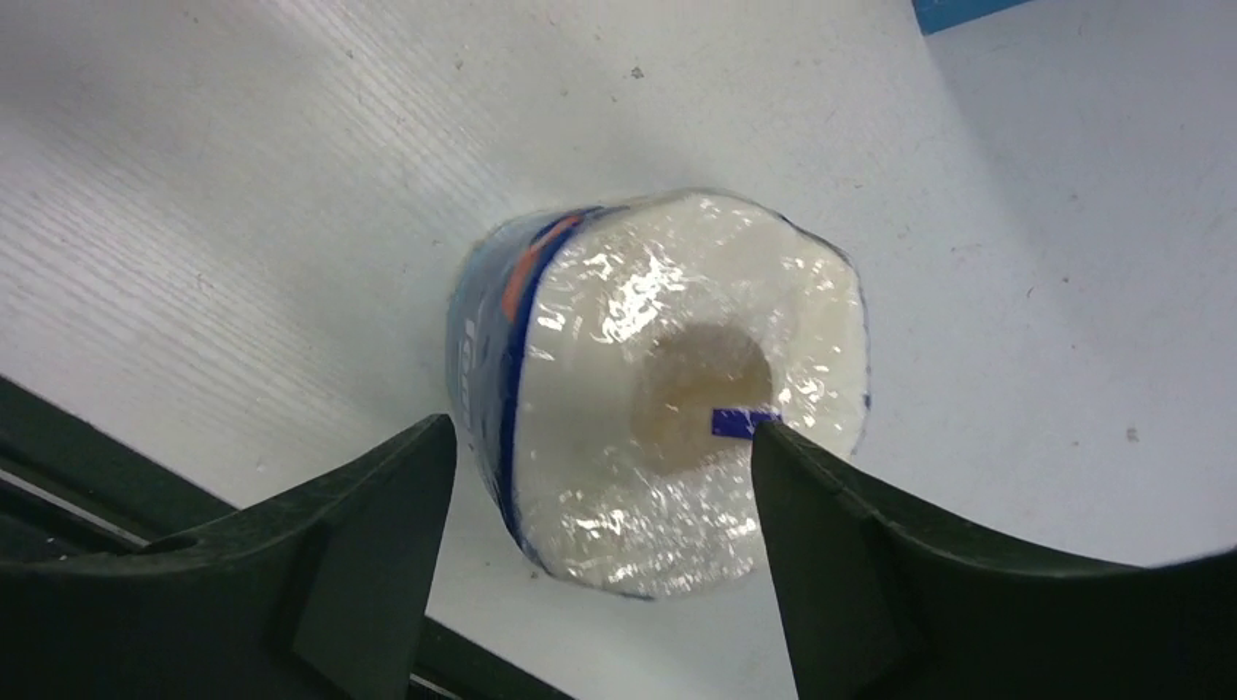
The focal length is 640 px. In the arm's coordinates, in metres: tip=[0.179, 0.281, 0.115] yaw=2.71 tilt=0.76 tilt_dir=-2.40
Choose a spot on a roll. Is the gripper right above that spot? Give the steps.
Roll: at (655, 320)
Where the gripper would land: (600, 426)
Offset right in the picture ≈ 0.013 m
Offset up in the picture ≈ 0.025 m
Picture right, in the arm's axes = (cos(yaw), sin(yaw)) = (cos(2.71), sin(2.71)) = (-0.908, 0.418)
Picture up, in the arm's axes = (-sin(yaw), cos(yaw)) = (-0.418, -0.908)
Move = offset right × picture right + offset up × picture up = 0.013 × (-0.908, 0.418) + 0.025 × (-0.418, -0.908) = (-0.022, -0.017) m
Goal = tip + move = (0.179, 0.281) + (-0.022, -0.017) = (0.157, 0.264) m
Distance to move = √((-0.022)² + (-0.017)²) = 0.028 m
Lined up (within 0.02 m)? 0.028 ≥ 0.02, so no
